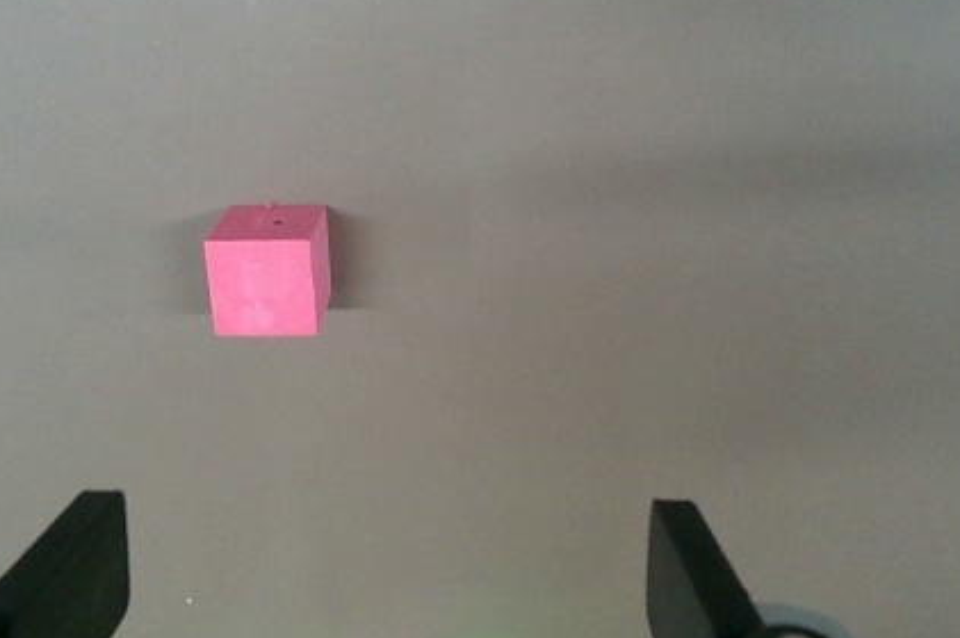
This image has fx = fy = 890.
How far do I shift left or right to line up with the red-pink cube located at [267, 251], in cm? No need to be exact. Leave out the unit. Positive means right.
-9
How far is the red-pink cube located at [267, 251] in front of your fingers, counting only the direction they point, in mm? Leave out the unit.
331
